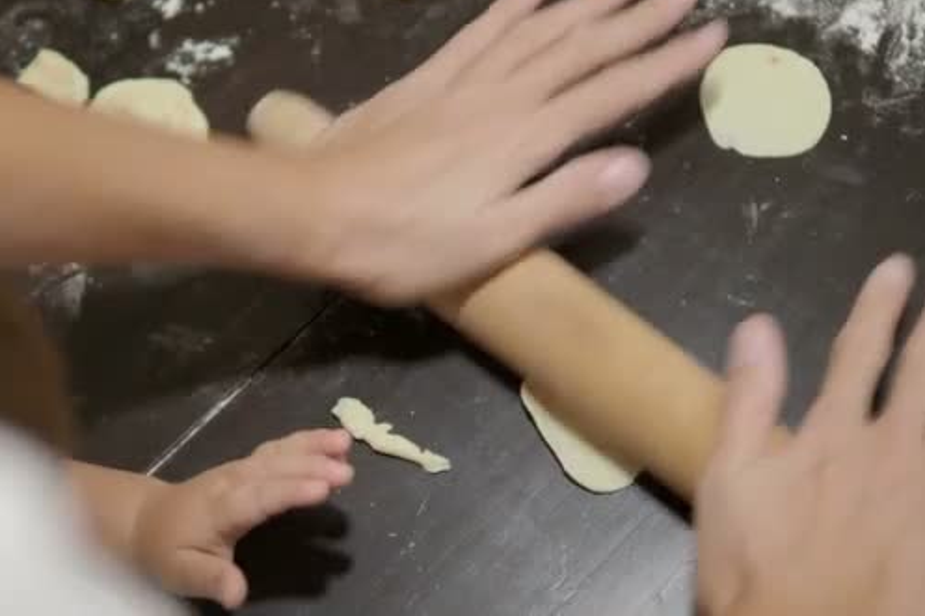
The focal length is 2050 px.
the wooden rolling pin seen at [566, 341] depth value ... 0.909 metres
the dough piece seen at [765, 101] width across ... 0.064 metres
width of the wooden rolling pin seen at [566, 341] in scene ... 0.053 metres
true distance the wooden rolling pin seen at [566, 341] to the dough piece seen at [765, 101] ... 0.177 metres
